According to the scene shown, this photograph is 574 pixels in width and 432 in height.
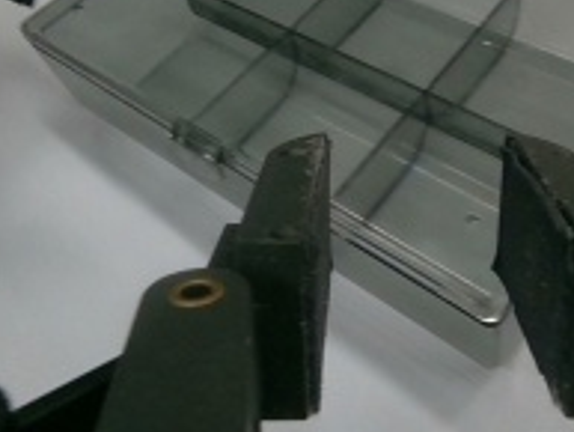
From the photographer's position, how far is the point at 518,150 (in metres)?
0.095

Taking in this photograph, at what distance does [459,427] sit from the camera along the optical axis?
0.171m

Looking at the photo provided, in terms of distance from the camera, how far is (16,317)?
0.751ft

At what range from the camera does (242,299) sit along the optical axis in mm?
71

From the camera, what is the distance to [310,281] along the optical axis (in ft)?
0.250

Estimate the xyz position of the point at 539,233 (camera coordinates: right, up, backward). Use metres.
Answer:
(0.034, -0.002, -0.083)

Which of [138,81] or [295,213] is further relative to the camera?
[138,81]

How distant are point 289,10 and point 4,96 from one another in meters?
0.127

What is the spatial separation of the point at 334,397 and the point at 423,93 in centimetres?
9.5

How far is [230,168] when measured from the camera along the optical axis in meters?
0.177

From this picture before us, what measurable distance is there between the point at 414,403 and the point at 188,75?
158mm

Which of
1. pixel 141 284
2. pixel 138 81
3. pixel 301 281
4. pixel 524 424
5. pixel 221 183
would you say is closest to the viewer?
pixel 301 281

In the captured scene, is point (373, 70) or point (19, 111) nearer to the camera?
point (373, 70)

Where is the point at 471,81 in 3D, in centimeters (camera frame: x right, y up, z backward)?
(6.6, 4.8, -22.1)

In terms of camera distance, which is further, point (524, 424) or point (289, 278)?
point (524, 424)

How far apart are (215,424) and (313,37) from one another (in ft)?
0.677

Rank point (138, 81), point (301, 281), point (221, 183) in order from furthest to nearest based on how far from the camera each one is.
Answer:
point (138, 81), point (221, 183), point (301, 281)

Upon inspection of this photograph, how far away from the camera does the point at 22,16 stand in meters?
0.320

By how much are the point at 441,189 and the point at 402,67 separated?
0.058 metres

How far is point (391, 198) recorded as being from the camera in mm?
212

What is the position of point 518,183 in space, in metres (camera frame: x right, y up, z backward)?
(0.034, 0.005, -0.091)

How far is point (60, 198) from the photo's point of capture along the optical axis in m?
0.252

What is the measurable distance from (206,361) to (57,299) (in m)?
0.179
